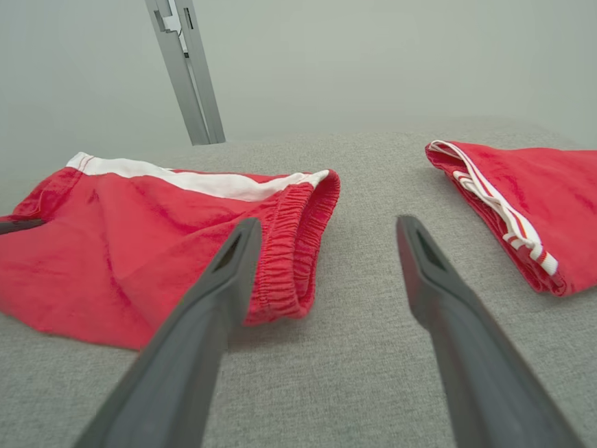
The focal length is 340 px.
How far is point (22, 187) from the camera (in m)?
0.369
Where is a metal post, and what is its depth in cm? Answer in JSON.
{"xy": [178, 49], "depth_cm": 63.9}
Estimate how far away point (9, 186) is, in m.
0.376
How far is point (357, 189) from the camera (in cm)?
31.4
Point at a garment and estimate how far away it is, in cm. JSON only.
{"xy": [138, 241], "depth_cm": 22.9}
